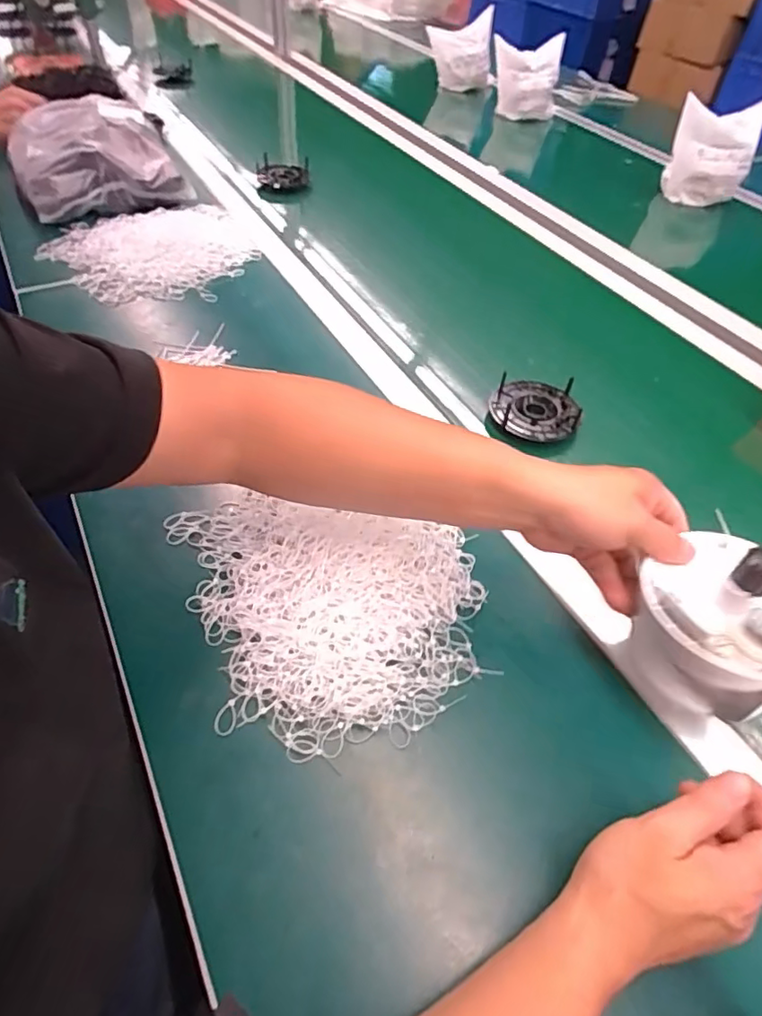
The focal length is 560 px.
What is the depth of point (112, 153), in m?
0.874
